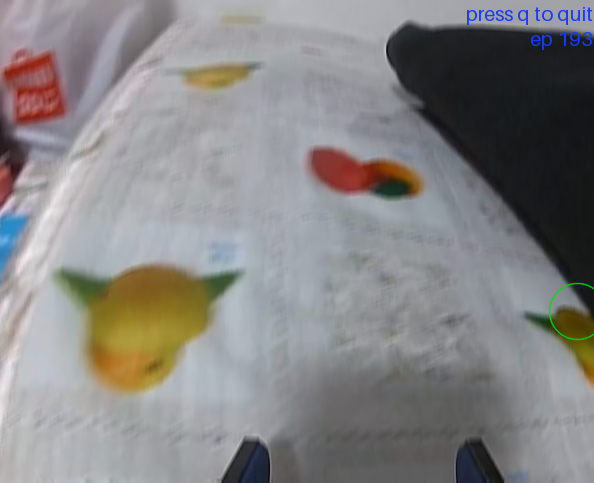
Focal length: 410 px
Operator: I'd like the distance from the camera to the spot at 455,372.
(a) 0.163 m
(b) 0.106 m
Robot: (a) 0.163 m
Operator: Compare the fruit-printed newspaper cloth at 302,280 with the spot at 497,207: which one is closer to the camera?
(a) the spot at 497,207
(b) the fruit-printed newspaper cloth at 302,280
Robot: (b) the fruit-printed newspaper cloth at 302,280
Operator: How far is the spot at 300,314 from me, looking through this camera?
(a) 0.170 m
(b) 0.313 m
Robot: (a) 0.170 m
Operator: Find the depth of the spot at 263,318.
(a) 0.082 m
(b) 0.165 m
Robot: (b) 0.165 m
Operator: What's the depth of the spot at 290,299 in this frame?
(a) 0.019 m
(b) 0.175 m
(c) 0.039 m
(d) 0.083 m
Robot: (b) 0.175 m
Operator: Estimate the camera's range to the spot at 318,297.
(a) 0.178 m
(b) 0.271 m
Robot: (a) 0.178 m
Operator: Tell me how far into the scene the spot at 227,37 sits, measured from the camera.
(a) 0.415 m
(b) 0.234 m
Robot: (a) 0.415 m
